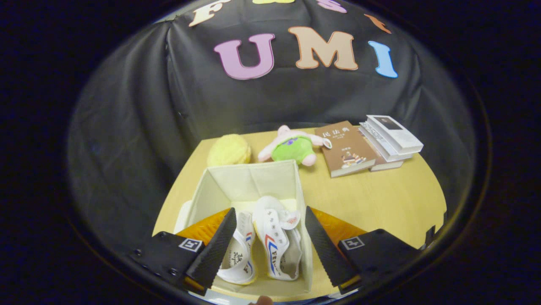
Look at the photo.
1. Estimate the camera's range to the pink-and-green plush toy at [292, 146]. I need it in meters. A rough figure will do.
0.40 m
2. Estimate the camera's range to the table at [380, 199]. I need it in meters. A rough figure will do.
0.31 m
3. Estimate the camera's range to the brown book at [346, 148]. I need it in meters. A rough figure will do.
0.44 m
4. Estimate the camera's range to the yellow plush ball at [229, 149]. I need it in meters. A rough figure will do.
0.46 m
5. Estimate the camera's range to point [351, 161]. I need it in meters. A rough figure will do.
0.39 m
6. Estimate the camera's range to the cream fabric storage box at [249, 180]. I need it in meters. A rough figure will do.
0.30 m
